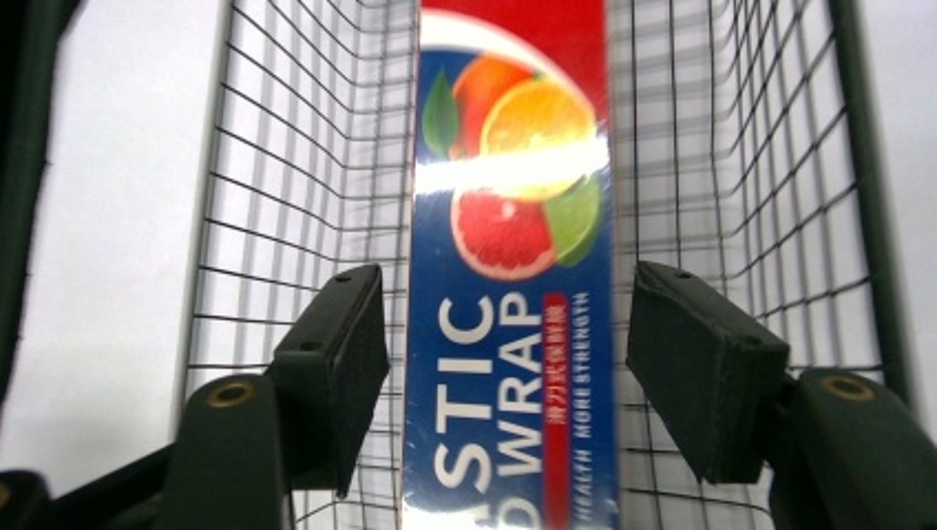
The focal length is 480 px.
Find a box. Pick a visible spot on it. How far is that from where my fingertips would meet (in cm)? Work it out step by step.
Where the fingertips would meet: pixel (505, 292), depth: about 11.2 cm
Box: pixel (509, 332), depth: about 11.2 cm
Forward = object depth - fingertip depth = 11.2 - 11.2 = 0.0 cm
Right of the fingertips: about 0.1 cm
Down from the fingertips: about 0.9 cm
Straight-line distance = sqrt(forward^2 + right^2 + down^2) = sqrt(0.0^2 + 0.1^2 + 0.9^2) = 0.9 cm
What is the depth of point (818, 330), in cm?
13.9
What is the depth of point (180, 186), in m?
0.242
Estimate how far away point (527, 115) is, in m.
0.119
